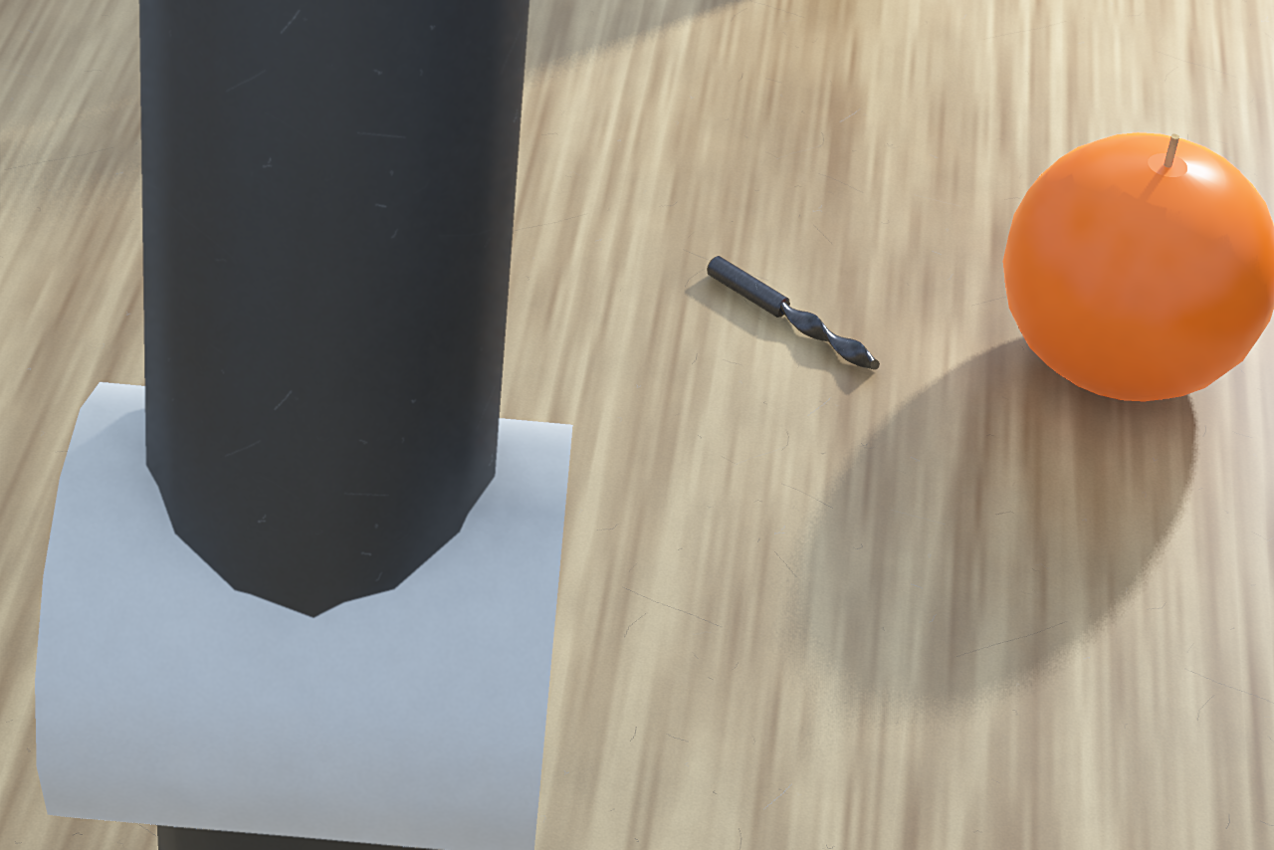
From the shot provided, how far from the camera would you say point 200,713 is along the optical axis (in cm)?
45.2

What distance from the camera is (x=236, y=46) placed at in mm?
395

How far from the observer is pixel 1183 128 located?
0.939 m

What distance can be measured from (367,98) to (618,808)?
324 mm

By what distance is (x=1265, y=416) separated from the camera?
82.5 centimetres

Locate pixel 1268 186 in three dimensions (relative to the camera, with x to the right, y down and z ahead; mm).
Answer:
(214, -81, 917)

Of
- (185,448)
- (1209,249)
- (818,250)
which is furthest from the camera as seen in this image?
(818,250)

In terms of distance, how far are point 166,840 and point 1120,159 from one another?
0.395 m

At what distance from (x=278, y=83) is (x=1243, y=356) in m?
0.469

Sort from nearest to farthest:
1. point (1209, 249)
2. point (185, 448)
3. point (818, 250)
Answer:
point (185, 448), point (1209, 249), point (818, 250)

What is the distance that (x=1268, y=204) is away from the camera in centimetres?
90.9

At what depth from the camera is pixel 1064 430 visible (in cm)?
81.2

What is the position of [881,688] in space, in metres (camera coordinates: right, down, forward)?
(0.066, 0.071, 0.725)

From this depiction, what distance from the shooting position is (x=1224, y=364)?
79.5 cm

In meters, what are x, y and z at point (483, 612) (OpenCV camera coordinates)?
(-0.026, 0.031, 0.451)

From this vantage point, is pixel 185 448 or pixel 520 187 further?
pixel 520 187

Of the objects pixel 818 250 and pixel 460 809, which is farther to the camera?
pixel 818 250

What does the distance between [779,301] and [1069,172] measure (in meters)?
0.099

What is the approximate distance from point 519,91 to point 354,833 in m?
0.136

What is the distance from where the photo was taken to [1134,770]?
71.1 cm

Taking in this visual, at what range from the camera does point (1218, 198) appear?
783 mm

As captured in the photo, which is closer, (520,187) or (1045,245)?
(1045,245)

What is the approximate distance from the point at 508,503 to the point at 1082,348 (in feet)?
1.195
